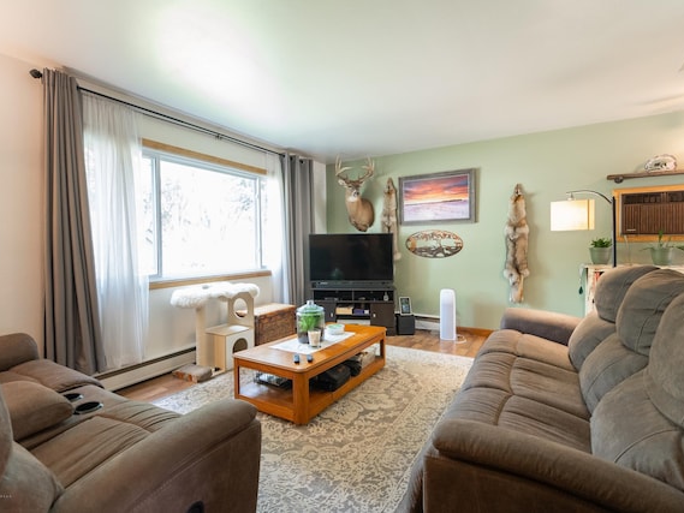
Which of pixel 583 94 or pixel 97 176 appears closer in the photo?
pixel 97 176

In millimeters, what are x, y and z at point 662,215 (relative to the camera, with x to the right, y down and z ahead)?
(3158, -404, 3561)

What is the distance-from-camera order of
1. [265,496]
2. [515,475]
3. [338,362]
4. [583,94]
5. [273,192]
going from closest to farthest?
[515,475] → [265,496] → [338,362] → [583,94] → [273,192]

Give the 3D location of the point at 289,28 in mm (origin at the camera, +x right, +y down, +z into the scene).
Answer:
(-318, -1349, 2018)

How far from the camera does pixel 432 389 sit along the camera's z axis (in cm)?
273

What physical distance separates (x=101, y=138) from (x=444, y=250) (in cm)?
392

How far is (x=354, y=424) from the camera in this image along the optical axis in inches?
85.7

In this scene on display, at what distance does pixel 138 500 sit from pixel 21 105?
2777 mm

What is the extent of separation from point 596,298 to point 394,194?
9.97 ft

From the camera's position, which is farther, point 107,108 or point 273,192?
point 273,192

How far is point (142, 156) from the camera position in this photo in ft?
10.1

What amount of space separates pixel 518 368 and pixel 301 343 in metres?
1.47

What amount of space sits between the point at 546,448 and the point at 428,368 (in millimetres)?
2312

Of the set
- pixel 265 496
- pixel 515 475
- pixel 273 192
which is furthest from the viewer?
pixel 273 192

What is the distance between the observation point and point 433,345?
13.1ft

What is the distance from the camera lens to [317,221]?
5.26 meters

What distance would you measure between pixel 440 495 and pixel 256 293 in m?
2.76

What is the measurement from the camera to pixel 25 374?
1.76 metres

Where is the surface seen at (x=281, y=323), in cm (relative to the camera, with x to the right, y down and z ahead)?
(-69, 76, 387)

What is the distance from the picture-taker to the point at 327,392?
2423mm

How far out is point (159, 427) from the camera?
1.34 meters

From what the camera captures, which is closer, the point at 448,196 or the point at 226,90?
the point at 226,90

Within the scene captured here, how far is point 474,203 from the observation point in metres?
4.44
